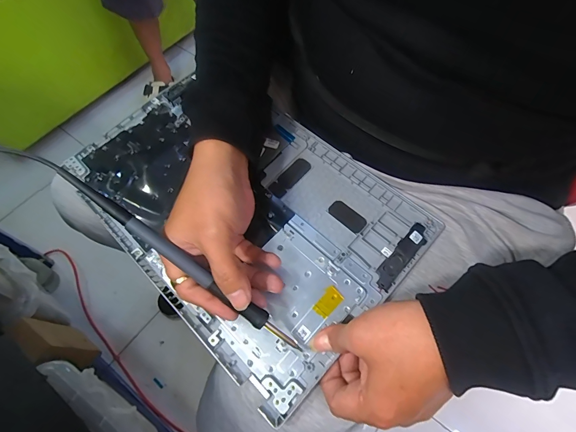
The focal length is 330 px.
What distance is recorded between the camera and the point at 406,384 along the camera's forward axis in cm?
22.0

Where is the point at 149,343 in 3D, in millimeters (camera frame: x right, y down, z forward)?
(-357, 326, 848)

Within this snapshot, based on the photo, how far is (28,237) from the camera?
3.312 feet

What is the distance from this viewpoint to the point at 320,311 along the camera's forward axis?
0.303 m

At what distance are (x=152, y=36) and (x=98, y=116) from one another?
0.365m

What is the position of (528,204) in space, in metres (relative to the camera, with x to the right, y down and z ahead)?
(0.238, -0.012, 0.334)

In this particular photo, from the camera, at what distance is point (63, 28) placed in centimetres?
99.8

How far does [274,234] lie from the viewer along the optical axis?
1.105ft

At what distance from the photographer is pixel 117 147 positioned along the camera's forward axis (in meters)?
0.385

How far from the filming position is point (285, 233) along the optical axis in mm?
336

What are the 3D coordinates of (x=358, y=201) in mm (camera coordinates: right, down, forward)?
(74, -16, 348)

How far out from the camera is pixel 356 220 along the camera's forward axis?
0.338 m

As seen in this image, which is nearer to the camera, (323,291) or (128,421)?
(323,291)

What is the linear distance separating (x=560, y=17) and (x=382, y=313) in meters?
0.226

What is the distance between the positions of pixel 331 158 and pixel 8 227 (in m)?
1.090

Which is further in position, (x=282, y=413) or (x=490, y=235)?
(x=490, y=235)

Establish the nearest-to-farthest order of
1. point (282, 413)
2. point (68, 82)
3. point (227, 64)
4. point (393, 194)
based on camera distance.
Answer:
point (282, 413)
point (227, 64)
point (393, 194)
point (68, 82)

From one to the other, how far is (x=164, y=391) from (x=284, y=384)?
2.206 ft

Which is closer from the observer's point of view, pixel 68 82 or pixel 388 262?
pixel 388 262

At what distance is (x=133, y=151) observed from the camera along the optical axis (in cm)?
38.3

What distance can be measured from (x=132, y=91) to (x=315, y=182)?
3.781 ft

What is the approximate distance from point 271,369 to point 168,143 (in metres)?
0.273

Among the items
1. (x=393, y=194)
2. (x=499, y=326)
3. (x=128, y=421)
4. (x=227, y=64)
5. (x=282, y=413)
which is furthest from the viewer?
(x=128, y=421)
